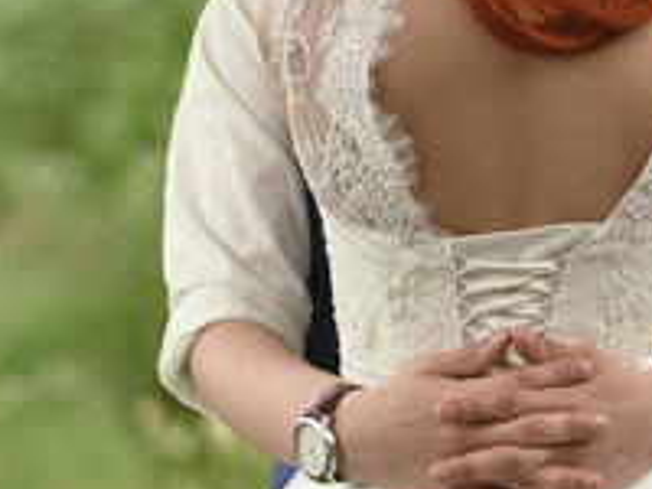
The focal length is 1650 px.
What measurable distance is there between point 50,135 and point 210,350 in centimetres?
473

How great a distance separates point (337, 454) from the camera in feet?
5.18

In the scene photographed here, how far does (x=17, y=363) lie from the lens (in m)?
8.12

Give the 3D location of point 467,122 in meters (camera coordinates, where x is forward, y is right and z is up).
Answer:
(1.48, 0.13, 0.11)

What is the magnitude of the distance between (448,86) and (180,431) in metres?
3.37

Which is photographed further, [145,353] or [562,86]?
[145,353]

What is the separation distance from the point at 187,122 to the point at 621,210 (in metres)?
0.50

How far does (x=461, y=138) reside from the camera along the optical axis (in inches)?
58.6

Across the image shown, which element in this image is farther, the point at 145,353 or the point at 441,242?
the point at 145,353

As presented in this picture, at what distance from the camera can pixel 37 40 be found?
19.9 ft

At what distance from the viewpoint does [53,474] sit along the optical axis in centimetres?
682

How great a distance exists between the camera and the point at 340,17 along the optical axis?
151cm

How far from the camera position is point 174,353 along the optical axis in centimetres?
175

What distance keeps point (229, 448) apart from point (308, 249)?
2.40 metres

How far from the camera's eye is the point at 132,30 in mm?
4978

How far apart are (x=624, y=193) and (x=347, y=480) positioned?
15.3 inches

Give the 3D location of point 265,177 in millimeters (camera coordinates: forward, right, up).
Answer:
(1777, -63, 71)

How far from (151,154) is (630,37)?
10.8ft

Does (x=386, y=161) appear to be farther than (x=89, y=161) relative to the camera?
No

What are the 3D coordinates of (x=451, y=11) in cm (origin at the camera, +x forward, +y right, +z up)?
(146, 11, 21)

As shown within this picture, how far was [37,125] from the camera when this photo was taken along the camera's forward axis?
21.4 feet
